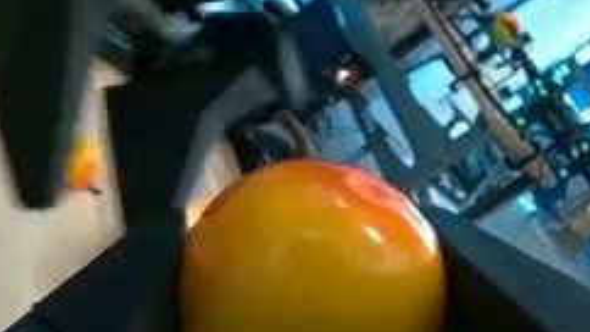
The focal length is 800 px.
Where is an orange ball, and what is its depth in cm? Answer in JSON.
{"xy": [313, 289], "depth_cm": 8.5}
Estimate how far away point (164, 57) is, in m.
0.28
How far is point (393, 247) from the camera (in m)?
0.09
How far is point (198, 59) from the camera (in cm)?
28.0
